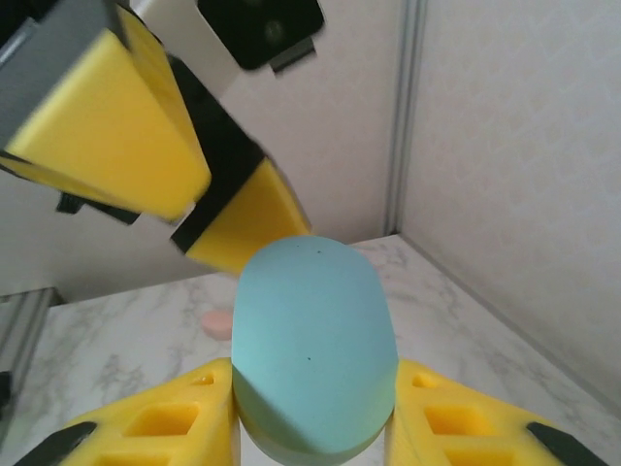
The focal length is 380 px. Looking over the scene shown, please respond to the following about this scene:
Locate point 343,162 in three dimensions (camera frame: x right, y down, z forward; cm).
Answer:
(6.7, -15.2, 82.0)

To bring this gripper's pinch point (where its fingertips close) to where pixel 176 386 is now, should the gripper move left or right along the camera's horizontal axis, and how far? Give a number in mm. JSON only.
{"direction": "left", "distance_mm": 28}

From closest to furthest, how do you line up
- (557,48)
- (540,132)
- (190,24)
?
(190,24)
(557,48)
(540,132)

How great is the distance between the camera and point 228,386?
0.077 meters

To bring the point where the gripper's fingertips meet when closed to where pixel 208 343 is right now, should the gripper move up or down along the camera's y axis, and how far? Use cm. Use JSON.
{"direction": "down", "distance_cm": 13.5}

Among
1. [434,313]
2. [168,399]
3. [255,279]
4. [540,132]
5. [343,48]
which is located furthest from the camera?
[343,48]

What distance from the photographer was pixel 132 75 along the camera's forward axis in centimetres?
7.9

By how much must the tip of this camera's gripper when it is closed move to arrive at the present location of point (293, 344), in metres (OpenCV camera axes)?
(-0.005, -0.010, -0.005)

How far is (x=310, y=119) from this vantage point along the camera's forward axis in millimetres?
748

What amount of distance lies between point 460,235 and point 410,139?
0.766ft

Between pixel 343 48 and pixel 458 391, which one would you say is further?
pixel 343 48

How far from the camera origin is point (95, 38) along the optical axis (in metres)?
0.077

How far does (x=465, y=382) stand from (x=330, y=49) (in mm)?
600

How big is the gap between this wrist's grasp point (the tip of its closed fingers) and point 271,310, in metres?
0.020

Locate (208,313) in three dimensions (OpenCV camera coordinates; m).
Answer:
(-0.167, 0.129, 0.610)

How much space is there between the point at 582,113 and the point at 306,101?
448 mm

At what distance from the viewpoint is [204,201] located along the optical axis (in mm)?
169

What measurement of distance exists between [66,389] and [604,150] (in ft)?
2.459

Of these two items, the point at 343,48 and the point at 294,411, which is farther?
the point at 343,48

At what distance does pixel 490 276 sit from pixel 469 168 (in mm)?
195

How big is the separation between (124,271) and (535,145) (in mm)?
742

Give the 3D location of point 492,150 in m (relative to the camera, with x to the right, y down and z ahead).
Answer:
(0.291, -0.132, 0.608)

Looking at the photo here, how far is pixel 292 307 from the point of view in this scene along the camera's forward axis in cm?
9.6

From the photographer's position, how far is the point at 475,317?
629 mm

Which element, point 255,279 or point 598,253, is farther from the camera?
point 598,253

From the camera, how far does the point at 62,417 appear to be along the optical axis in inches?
18.57

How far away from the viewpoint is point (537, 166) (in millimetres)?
535
